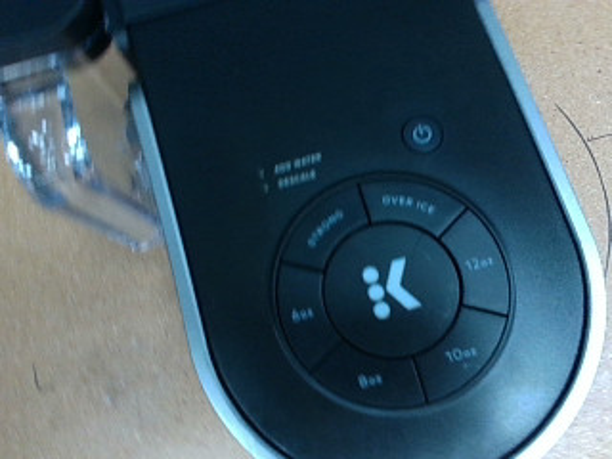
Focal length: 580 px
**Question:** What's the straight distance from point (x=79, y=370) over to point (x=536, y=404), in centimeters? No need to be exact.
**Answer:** approximately 40 cm

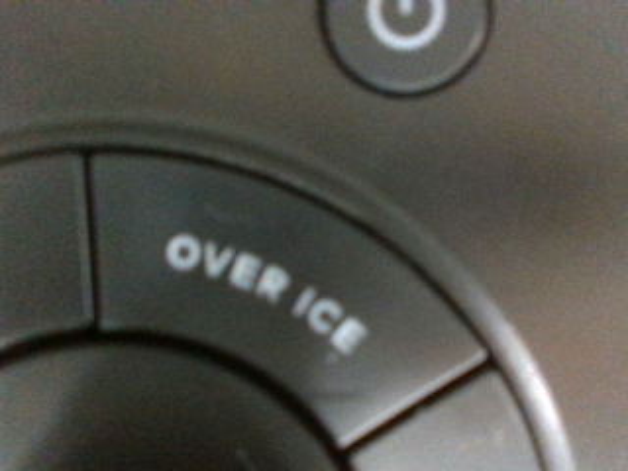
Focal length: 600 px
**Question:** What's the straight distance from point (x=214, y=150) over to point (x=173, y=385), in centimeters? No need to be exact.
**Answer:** approximately 2 cm

